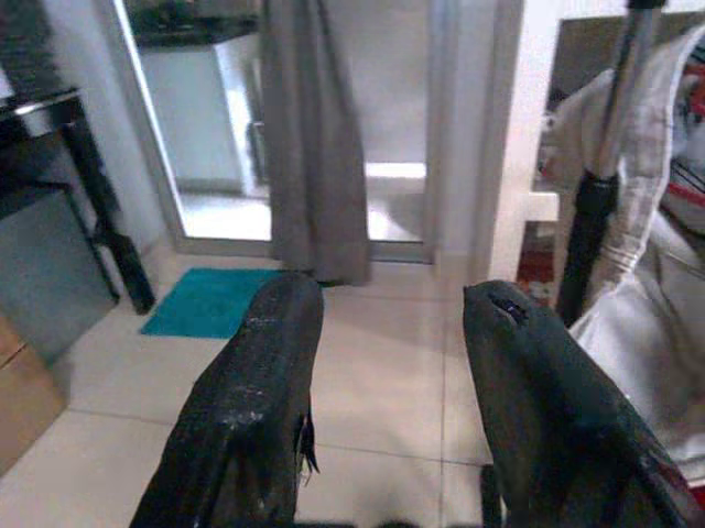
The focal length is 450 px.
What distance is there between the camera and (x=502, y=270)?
0.966 metres

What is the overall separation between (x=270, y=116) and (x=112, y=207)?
503 millimetres

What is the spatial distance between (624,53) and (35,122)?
42.40 inches

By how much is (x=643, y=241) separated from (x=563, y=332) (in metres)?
0.337

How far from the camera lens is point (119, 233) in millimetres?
1219

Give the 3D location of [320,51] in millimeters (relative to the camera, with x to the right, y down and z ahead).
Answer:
(-85, -477, 991)

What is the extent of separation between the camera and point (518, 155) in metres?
0.846

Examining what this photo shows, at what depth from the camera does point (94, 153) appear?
1.105 meters

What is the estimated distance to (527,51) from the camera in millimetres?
780

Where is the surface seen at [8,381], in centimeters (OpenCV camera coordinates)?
(-71.1, 23.7, 89.8)

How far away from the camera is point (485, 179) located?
1.054m

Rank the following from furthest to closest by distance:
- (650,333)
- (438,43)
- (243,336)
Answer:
(438,43) > (650,333) > (243,336)

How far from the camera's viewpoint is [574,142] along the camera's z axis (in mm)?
406

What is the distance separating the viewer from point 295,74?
3.345ft

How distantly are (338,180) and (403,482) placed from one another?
719mm

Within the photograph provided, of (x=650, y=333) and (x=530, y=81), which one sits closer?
(x=650, y=333)

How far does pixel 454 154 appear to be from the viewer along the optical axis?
1.182 m

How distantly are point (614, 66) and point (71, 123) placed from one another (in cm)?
111.6

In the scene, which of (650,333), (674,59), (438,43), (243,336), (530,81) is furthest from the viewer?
(438,43)

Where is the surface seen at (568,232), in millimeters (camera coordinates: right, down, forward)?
(195, -29, 412)

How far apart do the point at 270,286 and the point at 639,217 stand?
0.355 m

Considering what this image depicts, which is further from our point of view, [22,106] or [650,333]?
[22,106]

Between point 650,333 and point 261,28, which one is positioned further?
point 261,28
